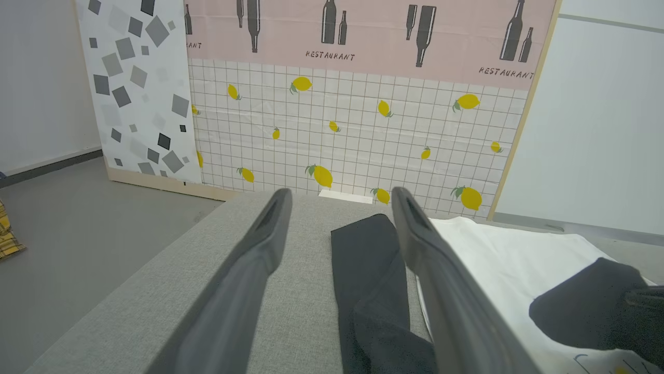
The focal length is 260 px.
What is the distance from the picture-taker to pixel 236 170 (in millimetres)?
1126

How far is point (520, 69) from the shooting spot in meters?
0.800

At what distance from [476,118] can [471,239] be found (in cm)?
62.0

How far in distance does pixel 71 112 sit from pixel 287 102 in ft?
4.705

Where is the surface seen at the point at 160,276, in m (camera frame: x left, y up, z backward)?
(0.225, -0.134, -0.328)

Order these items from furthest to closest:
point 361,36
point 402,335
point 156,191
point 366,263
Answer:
point 156,191
point 361,36
point 366,263
point 402,335

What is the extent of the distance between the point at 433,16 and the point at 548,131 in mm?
689

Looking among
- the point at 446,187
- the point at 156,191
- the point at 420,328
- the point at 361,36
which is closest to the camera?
the point at 420,328

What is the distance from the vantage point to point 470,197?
0.967 meters

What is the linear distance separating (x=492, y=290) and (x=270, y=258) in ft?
1.108

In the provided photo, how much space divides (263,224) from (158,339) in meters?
0.264

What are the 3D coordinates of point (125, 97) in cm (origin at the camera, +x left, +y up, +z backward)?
(91.7, 35.2, -110.3)

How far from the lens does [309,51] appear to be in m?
0.890

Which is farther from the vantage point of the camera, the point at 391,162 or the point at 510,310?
the point at 391,162

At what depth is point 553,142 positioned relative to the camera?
3.335 feet

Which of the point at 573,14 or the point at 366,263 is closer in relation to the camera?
the point at 366,263

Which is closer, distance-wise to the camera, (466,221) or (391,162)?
(466,221)

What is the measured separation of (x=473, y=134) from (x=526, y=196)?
49.0 cm

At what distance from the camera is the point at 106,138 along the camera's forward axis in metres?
1.219

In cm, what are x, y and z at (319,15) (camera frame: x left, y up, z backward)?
(3.5, 54.0, -84.4)

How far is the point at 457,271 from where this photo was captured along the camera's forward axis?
6.9 cm

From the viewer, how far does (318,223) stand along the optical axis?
439mm

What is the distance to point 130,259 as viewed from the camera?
33.66 inches
